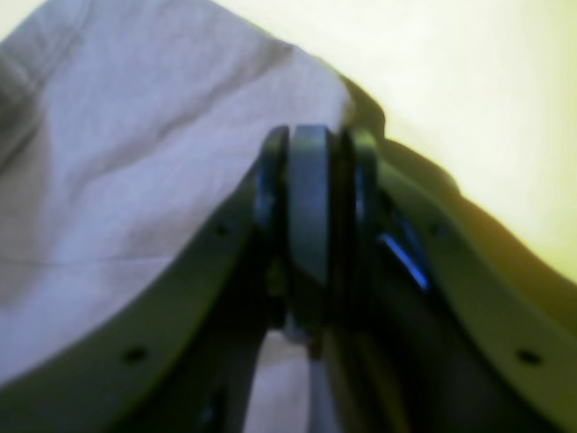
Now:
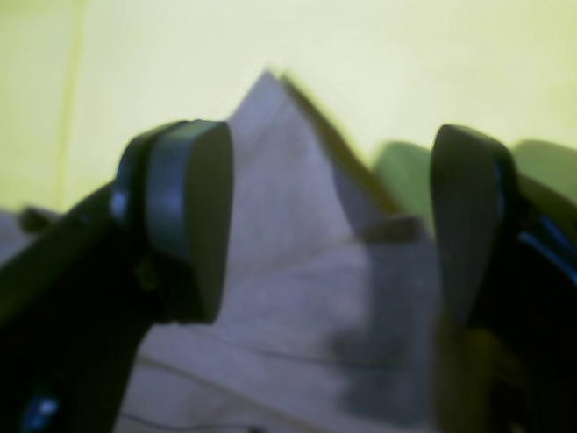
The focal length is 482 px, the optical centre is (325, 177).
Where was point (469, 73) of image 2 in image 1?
[354, 54]
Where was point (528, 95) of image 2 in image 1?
[429, 60]
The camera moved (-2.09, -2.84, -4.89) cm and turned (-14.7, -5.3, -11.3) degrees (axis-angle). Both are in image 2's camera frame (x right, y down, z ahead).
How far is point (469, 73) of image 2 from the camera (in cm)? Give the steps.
In image 1: (354, 54)
Lens distortion: small
With the camera's turn undone = (354, 54) rotated by (14.7, 5.3, 11.3) degrees = (444, -78)
Shift in y = -78 - 73 = -151 px
Pixels from centre = -78 - 177 = -255 px
Depth = (focal length * move down - pixels from centre * move ahead) / shift = (482 * (-2.84) - (-255) * (-4.89)) / (-151) = (-1368.88 - 1246.95) / (-151) = -2615.83 / (-151) = 17.3 cm
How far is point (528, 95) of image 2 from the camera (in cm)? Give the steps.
In image 1: (429, 60)
Lens distortion: small
With the camera's turn undone = (429, 60) rotated by (14.7, 5.3, 11.3) degrees = (527, -56)
Shift in y = -56 - 95 = -151 px
Pixels from centre = -56 - 177 = -233 px
Depth = (focal length * move down - pixels from centre * move ahead) / shift = (482 * (-2.84) - (-233) * (-4.89)) / (-151) = (-1368.88 - 1139.37) / (-151) = -2508.25 / (-151) = 16.6 cm
